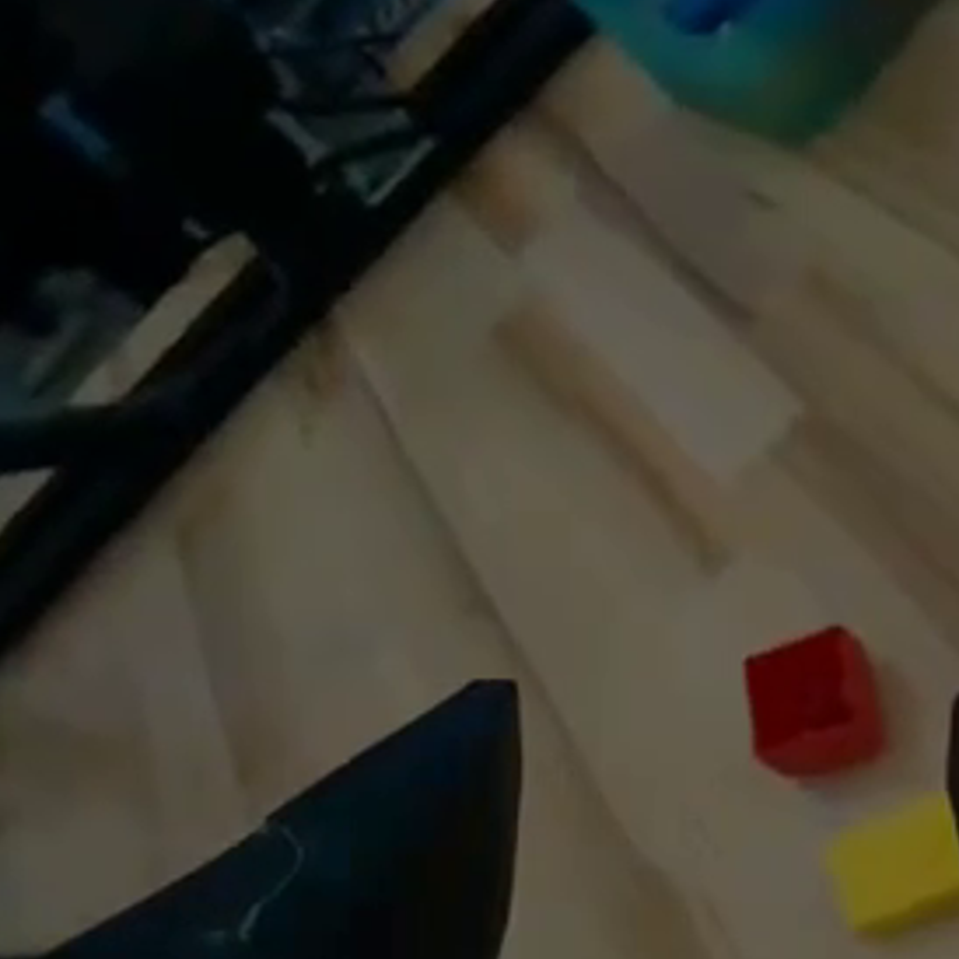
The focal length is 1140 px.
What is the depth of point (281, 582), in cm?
52.6
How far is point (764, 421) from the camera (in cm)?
40.3
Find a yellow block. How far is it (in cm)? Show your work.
Pixel: (904, 866)
Edge pixels: (881, 812), (918, 925)
Apparent size = √((918 - 881)² + (925 - 812)²) = 119 px
True size ≈ 2.9 cm
Distance from the camera = focal length · true size / apparent size = 1140 · 2.9 / 119 = 27.8 cm
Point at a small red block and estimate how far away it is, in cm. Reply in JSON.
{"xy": [813, 698], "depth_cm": 31.2}
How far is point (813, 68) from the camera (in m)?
0.434
